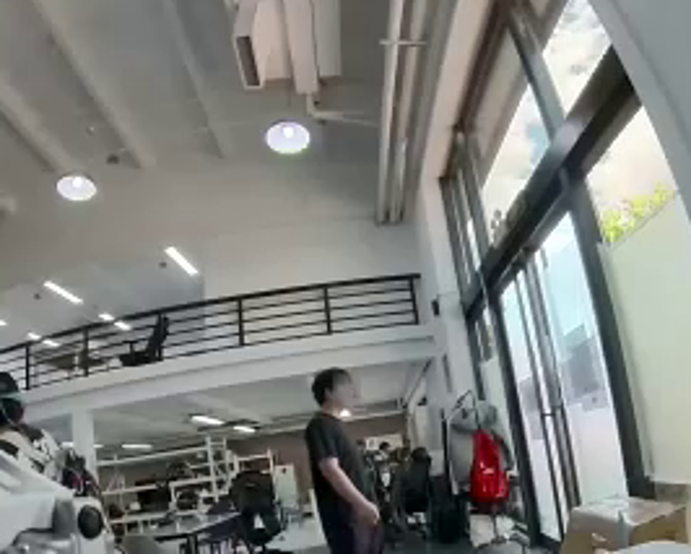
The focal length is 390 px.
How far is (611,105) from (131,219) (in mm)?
6911

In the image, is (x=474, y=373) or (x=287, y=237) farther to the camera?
(x=287, y=237)

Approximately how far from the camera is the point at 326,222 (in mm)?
6465

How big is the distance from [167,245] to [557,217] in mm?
5901

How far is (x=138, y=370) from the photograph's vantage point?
5.75 meters

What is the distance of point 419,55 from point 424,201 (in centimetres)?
185.4

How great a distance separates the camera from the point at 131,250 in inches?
261.82

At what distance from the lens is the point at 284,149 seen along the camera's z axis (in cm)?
541.6

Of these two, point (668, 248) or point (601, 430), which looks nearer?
point (668, 248)

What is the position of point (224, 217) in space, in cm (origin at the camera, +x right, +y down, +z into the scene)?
(-188.8, -96.8, 662.0)

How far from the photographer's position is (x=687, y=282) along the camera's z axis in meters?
1.26

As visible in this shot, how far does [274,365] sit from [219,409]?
164.2 cm

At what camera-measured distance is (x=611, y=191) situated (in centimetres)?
184.7

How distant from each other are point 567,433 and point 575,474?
0.30 metres

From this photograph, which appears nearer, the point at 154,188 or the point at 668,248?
the point at 668,248

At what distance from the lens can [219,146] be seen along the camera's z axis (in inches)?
255.60

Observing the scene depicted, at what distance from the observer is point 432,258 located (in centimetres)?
507.4

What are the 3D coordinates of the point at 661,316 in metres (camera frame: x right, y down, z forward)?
(1.399, 0.081, 1.422)

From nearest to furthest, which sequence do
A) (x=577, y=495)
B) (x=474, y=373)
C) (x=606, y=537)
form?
(x=606, y=537) < (x=577, y=495) < (x=474, y=373)

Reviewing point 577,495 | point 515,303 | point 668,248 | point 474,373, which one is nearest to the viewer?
point 668,248

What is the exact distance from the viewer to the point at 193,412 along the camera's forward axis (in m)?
6.30

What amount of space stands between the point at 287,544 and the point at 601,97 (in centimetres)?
561.3

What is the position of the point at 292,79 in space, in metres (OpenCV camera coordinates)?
(-0.742, -2.510, 5.265)
